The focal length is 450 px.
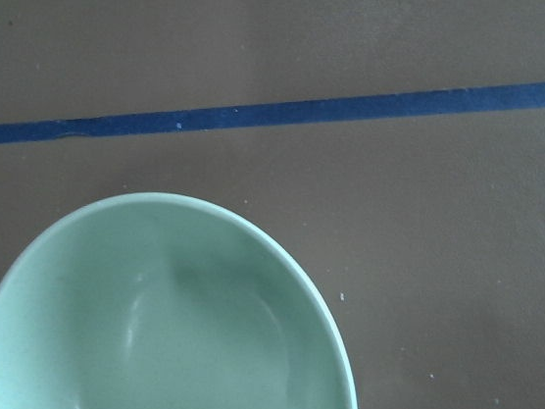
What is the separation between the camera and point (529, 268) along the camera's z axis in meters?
0.175

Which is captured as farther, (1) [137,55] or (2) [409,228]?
(1) [137,55]

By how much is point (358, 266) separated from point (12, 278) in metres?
0.138

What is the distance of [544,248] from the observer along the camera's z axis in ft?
0.572

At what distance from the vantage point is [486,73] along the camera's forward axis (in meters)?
0.183

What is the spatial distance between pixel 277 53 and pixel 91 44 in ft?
0.308

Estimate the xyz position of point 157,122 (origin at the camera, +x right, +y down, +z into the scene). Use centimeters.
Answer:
(-5.4, -3.9, 21.3)

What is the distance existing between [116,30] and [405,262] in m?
0.173

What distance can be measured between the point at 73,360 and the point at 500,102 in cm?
20.7

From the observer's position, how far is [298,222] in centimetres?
19.6

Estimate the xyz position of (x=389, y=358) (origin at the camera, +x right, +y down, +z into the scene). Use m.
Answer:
(0.048, 0.063, 0.184)

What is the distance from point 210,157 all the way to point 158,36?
0.211 ft

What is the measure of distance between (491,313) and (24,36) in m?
0.255

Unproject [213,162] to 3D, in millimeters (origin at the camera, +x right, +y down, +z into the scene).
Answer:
(-27, -19, 206)

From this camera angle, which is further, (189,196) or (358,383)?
(189,196)

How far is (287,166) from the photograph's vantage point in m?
0.199

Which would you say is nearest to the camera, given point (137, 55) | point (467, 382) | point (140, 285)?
point (467, 382)

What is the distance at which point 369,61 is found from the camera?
0.636ft

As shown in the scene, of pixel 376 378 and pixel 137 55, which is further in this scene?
pixel 137 55

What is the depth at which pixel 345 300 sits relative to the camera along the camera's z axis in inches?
7.45

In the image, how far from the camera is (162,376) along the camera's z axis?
20.0 cm

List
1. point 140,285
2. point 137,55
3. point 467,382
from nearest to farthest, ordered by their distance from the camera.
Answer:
1. point 467,382
2. point 140,285
3. point 137,55

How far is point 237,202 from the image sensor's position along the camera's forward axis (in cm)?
20.2
